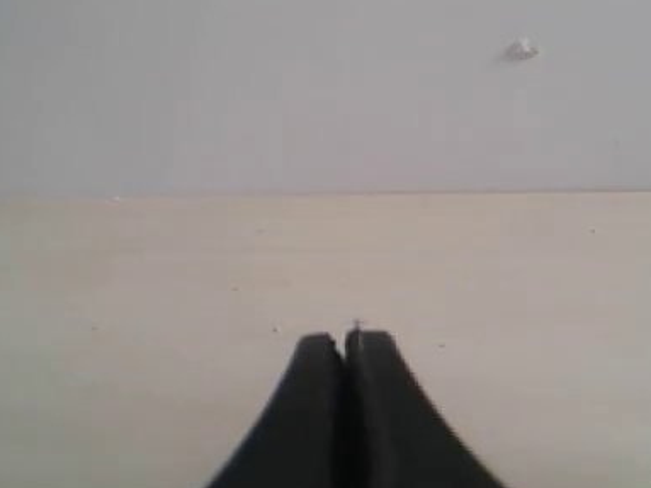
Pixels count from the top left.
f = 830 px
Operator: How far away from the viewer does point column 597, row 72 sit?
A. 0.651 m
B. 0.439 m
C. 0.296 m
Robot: A
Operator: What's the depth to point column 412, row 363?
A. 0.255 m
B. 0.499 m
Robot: B
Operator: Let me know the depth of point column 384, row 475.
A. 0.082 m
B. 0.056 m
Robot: A
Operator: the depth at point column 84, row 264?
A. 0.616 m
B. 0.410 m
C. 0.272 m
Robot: A
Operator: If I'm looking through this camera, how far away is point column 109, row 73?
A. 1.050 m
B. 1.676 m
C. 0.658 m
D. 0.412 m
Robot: C
